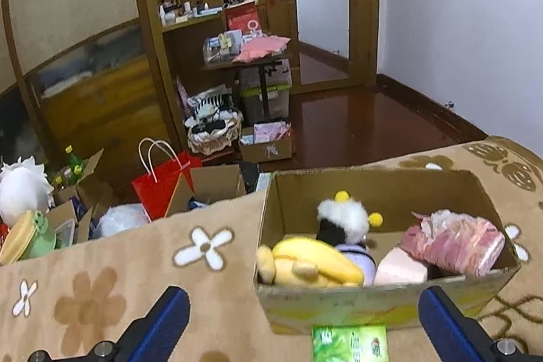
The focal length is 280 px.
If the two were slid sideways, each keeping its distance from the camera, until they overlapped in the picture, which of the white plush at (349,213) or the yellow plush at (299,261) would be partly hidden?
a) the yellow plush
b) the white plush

b

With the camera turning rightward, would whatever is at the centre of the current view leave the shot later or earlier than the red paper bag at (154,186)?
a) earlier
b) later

b

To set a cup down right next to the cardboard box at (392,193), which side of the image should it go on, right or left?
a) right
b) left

a

